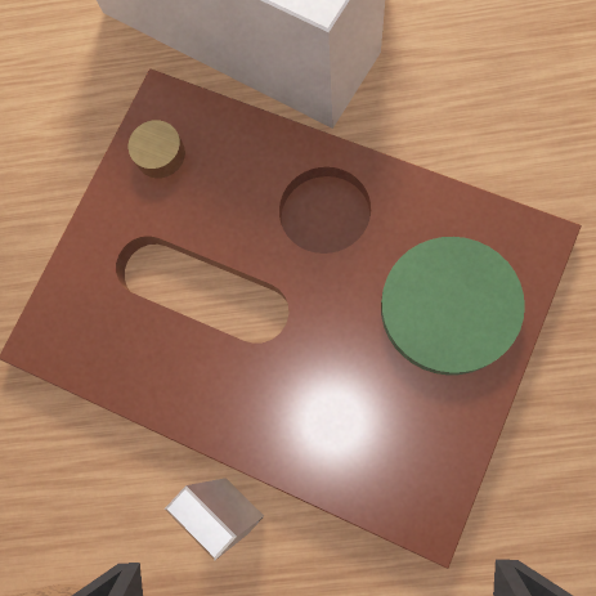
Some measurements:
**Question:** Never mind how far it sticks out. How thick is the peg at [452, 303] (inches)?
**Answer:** 2.1 inches

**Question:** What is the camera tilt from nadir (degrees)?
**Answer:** 16 degrees

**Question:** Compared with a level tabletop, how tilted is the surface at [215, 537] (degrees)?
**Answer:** 0 degrees

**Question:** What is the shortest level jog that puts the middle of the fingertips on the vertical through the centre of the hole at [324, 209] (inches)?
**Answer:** 4.9 inches

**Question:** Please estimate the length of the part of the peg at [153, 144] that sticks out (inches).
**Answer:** 0.3 inches

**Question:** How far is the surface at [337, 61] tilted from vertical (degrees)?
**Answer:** 0 degrees

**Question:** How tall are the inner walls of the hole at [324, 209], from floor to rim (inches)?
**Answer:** 0.3 inches

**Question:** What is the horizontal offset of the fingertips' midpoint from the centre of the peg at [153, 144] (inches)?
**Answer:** 6.5 inches

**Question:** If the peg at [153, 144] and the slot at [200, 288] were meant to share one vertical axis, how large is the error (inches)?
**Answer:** 2.5 inches

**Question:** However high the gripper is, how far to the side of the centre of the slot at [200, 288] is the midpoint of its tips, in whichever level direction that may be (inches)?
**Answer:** 4.1 inches

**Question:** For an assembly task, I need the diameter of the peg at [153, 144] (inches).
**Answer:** 0.9 inches

